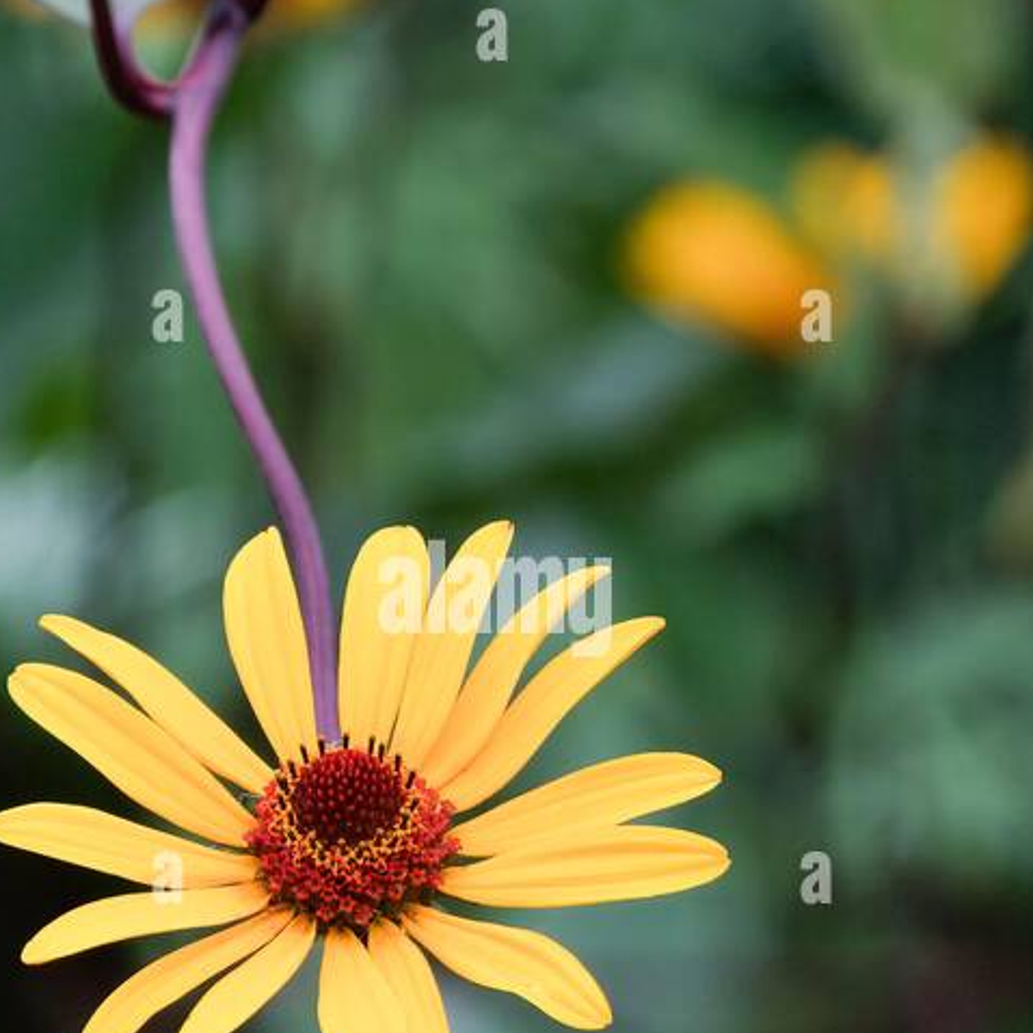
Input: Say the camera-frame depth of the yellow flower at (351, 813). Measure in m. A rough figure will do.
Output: 0.37 meters
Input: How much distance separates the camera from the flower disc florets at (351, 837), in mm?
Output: 372 millimeters
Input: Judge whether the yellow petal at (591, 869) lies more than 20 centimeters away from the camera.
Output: Yes
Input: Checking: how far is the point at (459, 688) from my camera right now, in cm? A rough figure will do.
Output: 37 centimeters
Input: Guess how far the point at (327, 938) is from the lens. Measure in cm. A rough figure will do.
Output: 37 centimeters
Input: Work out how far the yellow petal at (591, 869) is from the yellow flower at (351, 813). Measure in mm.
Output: 22 millimeters
